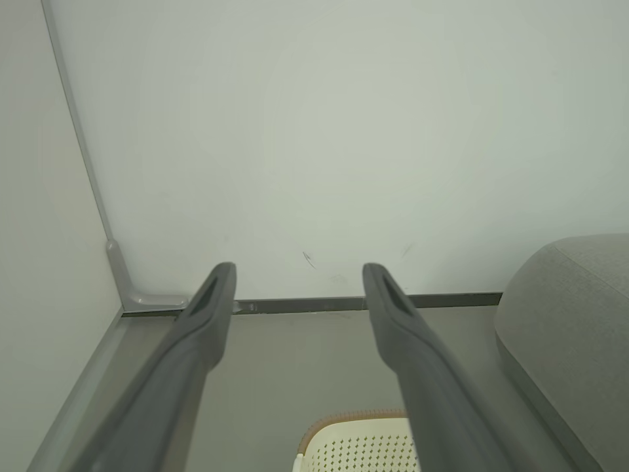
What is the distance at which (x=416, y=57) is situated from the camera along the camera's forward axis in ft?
2.162

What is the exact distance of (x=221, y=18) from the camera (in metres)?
0.601

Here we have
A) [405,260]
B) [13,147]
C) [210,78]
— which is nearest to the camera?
[13,147]

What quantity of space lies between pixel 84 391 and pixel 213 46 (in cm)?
78.1

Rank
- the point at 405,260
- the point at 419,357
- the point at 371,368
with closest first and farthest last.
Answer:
the point at 419,357
the point at 371,368
the point at 405,260

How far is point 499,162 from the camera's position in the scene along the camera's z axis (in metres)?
0.783

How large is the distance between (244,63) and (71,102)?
374 millimetres

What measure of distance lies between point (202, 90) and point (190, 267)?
1.476ft

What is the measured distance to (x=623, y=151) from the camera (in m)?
0.789

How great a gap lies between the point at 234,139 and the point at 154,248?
359 mm

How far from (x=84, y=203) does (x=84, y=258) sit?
4.76 inches

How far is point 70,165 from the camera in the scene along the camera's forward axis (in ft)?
2.086

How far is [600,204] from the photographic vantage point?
86.1cm

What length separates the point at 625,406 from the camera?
16.95 inches

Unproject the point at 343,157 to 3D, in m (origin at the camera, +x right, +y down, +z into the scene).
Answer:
(0.069, -0.183, 0.750)

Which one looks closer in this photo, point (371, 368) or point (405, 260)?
point (371, 368)

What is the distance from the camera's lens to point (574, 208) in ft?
2.826

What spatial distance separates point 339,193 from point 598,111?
63.9 cm

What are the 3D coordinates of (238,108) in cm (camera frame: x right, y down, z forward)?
(-16.4, -27.6, 68.3)

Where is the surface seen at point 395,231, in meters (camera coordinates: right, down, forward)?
(0.214, -0.010, 0.856)

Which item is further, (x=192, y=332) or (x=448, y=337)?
(x=448, y=337)

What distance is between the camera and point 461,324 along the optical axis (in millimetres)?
901

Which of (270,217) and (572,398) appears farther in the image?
(270,217)
